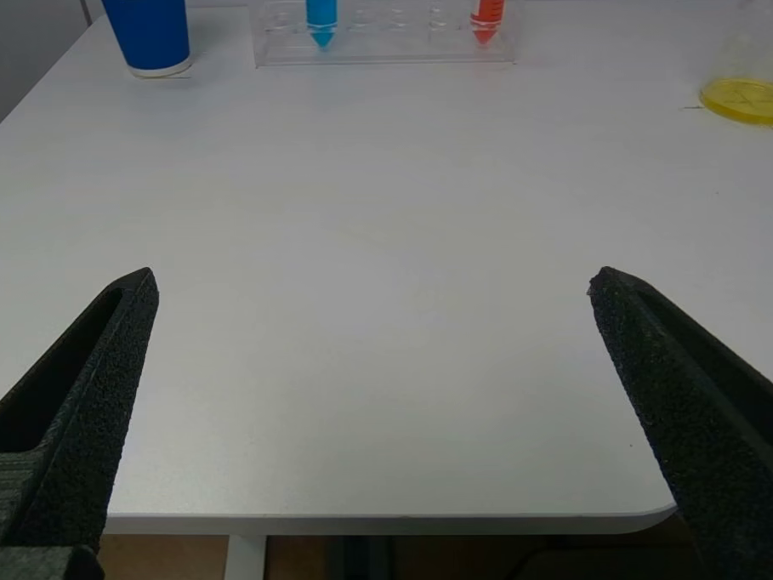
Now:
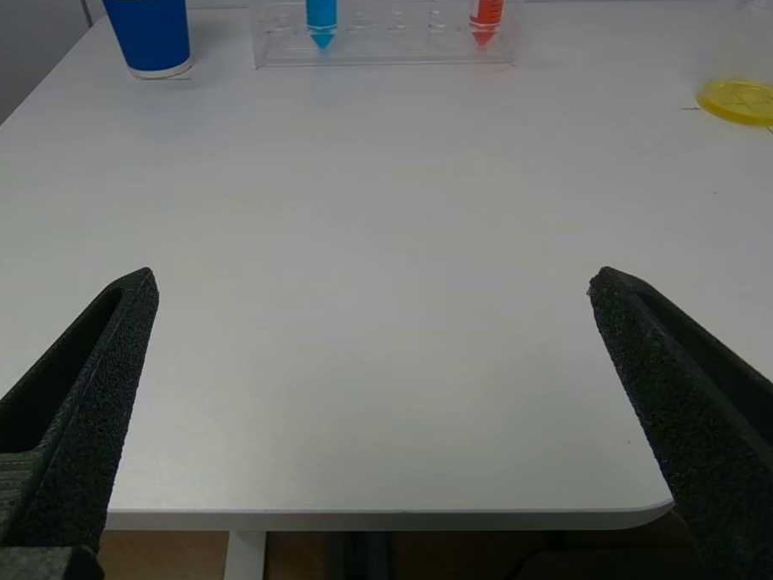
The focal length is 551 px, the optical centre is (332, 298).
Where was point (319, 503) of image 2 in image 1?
[318, 507]
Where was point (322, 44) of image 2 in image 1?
[322, 43]
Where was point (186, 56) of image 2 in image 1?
[186, 55]
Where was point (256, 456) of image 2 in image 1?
[255, 459]
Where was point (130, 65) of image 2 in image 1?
[129, 63]
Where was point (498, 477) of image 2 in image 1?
[498, 481]
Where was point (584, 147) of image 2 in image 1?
[585, 147]
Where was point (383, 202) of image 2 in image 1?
[384, 203]
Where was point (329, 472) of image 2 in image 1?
[328, 475]
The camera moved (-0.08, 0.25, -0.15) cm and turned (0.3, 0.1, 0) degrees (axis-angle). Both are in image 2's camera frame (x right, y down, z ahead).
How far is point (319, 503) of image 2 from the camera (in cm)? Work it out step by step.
Match in image 1: (318, 507)
Lens distortion: small
With the camera's turn undone = (318, 507) rotated by (-0.3, -0.1, 0) degrees = (317, 510)
Disparity in y = 510 - 503 = 7 px, too small to triangulate
Depth: about 23.9 cm
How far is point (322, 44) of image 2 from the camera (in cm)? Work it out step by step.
Match in image 1: (322, 43)
Lens distortion: small
With the camera's turn undone = (322, 43) rotated by (-0.3, -0.1, 0) degrees = (321, 46)
Disparity in y = 46 - 44 = 2 px, too small to triangulate
Depth: about 54.9 cm
